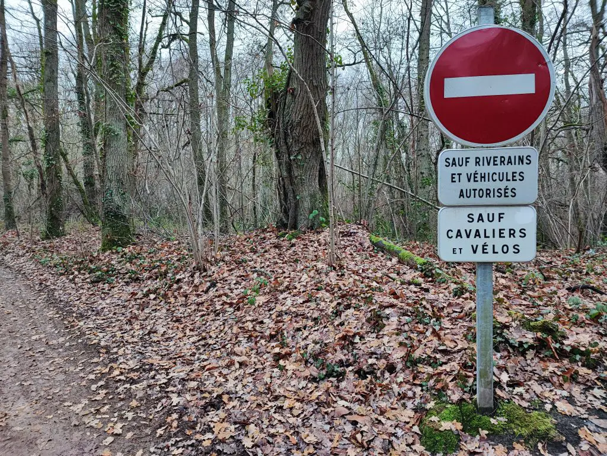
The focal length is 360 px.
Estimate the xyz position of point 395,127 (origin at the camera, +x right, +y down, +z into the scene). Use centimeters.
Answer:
(319, -345, 1240)

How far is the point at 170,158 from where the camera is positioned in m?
7.16

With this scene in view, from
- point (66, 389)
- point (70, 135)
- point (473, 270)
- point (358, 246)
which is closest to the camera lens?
point (66, 389)

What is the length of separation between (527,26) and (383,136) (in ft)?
15.0

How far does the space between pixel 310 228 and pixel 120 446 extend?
5.69 meters

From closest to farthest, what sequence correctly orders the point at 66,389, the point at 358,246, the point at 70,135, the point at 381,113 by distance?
the point at 66,389 < the point at 358,246 < the point at 381,113 < the point at 70,135

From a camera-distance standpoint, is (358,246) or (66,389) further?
(358,246)

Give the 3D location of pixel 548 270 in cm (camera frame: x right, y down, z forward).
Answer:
(401, 70, 589)

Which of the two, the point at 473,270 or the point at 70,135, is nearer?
the point at 473,270

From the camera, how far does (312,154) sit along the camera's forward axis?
8.19 meters

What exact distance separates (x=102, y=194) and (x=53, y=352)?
6.24 metres

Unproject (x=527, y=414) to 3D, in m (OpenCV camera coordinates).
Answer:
(1.59, 1.32, 2.55)

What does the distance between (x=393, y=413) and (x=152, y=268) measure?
689cm

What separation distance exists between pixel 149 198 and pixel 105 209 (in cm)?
269

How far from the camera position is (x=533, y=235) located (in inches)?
86.0

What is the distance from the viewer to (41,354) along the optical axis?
521cm

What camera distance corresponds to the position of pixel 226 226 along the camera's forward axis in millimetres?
10703

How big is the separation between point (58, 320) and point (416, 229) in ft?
30.5

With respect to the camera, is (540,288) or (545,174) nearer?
(540,288)

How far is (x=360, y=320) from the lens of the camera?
421cm

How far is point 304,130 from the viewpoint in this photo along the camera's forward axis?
8.04 metres

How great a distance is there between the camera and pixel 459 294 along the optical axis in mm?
4402

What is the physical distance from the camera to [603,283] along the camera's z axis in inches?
197
